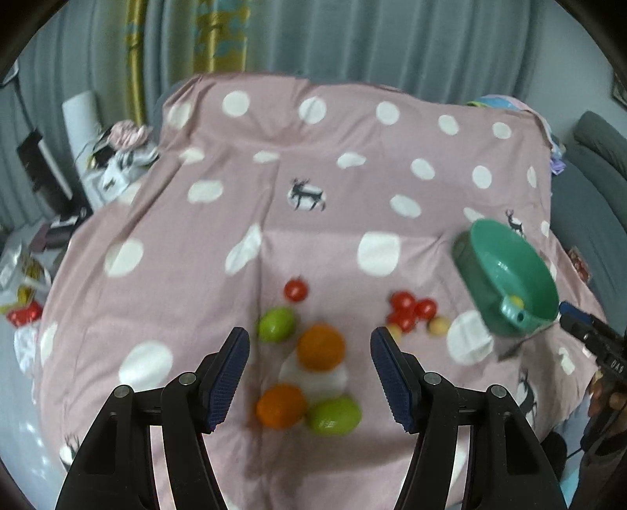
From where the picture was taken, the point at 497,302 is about 9.1 inches away.
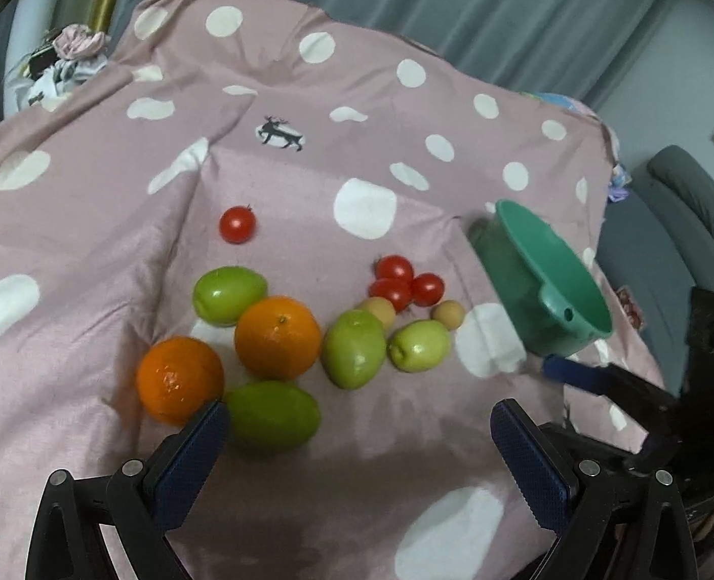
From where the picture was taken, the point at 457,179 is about 21.2 inches away.
